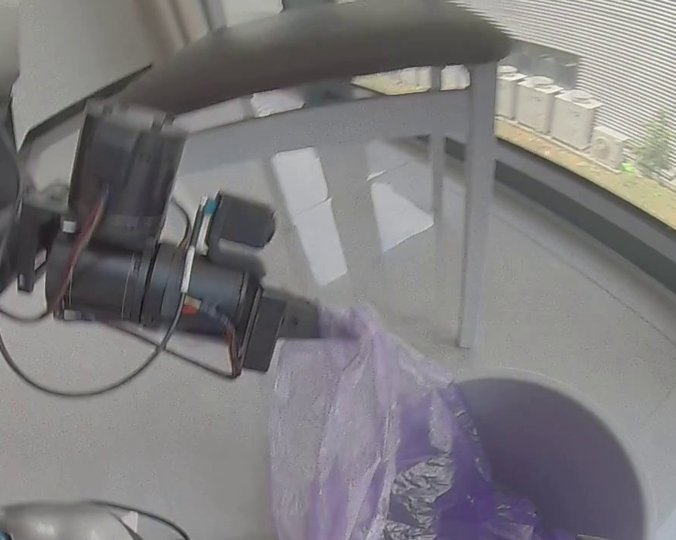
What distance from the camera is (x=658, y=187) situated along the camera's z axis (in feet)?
1.984

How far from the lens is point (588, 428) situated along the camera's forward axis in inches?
10.06

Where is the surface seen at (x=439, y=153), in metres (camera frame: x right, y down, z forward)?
(0.192, -0.231, 0.759)

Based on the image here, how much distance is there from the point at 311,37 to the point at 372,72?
2.52 inches

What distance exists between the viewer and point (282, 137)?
37.7 cm

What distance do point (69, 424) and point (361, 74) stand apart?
75.0 centimetres

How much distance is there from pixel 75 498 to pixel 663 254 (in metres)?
1.094

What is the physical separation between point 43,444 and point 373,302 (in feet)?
2.240

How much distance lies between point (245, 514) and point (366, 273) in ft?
1.523

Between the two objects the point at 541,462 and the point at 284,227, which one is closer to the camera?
the point at 541,462

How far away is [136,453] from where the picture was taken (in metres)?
0.568

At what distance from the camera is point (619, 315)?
1.863 feet

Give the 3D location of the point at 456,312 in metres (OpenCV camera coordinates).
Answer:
(0.198, 0.069, 0.643)

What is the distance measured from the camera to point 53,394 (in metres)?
0.694

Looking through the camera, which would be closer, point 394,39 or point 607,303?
point 394,39

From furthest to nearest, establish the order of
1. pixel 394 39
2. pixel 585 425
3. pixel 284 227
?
pixel 284 227 > pixel 394 39 > pixel 585 425

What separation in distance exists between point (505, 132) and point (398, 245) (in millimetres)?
410

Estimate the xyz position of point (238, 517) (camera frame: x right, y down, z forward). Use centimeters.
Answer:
(-14.3, 32.6, 46.4)

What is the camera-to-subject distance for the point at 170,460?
21.57 inches

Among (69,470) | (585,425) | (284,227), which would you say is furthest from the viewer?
(284,227)

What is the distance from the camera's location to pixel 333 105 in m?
0.358

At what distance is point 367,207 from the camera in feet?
2.989

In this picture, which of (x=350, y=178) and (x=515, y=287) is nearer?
(x=515, y=287)
